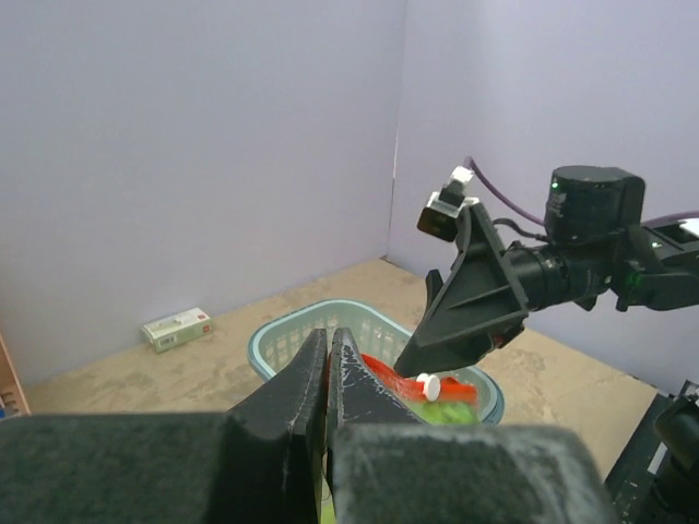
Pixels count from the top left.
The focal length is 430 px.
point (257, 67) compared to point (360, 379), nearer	point (360, 379)
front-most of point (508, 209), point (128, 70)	point (128, 70)
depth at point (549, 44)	76.8 centimetres
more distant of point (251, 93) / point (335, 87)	point (335, 87)
